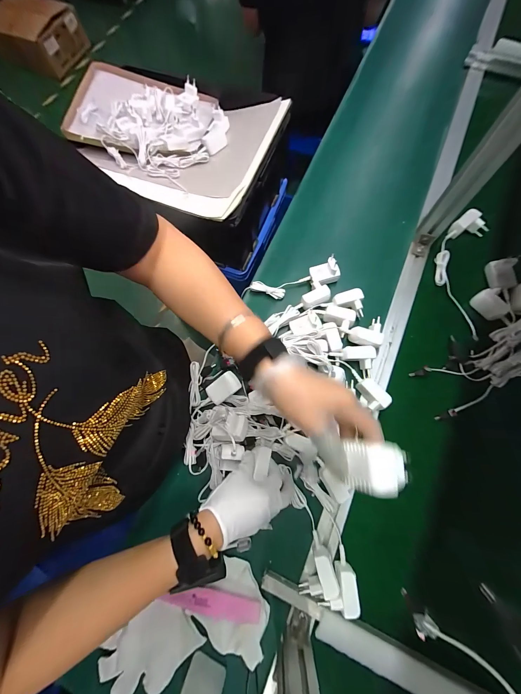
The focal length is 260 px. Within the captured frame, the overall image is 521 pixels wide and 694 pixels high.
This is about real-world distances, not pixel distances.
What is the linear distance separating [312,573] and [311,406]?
36.2 cm

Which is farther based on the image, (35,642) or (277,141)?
(277,141)

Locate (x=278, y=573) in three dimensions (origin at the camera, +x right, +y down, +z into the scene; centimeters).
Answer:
(3.0, 37.5, 43.0)

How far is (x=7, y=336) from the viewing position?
0.153 meters

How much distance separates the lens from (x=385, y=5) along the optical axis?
3.236ft

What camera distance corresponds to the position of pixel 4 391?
0.156 metres

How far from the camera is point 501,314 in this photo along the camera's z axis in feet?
1.669

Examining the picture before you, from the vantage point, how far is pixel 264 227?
874 millimetres

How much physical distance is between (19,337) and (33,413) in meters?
0.050

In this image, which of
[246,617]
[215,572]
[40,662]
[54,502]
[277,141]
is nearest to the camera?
[54,502]

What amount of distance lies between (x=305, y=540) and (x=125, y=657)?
1.094 feet

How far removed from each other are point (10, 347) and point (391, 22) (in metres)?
1.416

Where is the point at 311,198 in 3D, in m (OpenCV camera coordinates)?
(0.133, -0.390, 0.679)

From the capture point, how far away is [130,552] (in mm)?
312

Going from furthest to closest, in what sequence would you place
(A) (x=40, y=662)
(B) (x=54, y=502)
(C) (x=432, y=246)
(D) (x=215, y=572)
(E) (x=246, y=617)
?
(C) (x=432, y=246) > (E) (x=246, y=617) > (D) (x=215, y=572) > (A) (x=40, y=662) > (B) (x=54, y=502)

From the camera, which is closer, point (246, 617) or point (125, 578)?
point (125, 578)

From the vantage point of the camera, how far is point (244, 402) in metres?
0.479

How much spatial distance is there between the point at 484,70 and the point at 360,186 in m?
0.549

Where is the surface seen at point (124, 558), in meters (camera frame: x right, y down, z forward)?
(-0.161, 0.250, 0.307)

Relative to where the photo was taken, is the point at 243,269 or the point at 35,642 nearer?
the point at 35,642

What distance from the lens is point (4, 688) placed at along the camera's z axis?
228 millimetres

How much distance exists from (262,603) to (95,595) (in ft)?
0.874

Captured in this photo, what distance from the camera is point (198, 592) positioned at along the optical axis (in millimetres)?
413
